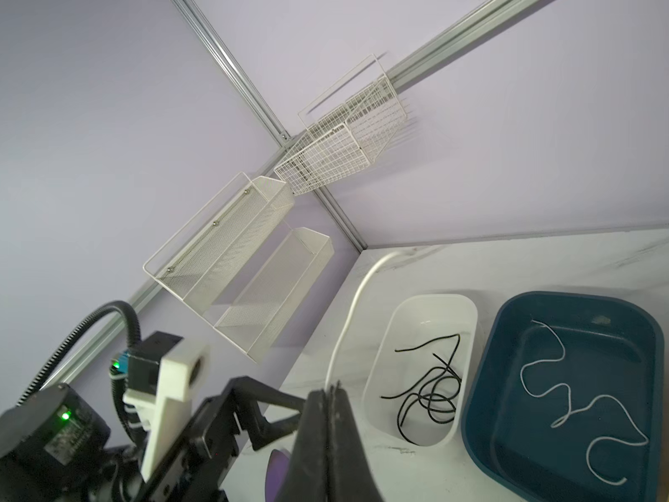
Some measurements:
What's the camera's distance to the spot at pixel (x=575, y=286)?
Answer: About 18.3 inches from the camera.
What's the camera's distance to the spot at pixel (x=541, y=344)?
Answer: About 17.1 inches from the camera.
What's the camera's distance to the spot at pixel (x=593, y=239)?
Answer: About 19.6 inches from the camera.
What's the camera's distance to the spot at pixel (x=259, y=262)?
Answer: About 29.8 inches from the camera.
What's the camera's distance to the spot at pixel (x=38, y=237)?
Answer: About 19.6 inches from the camera.
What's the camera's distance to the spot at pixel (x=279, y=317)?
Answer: About 25.0 inches from the camera.
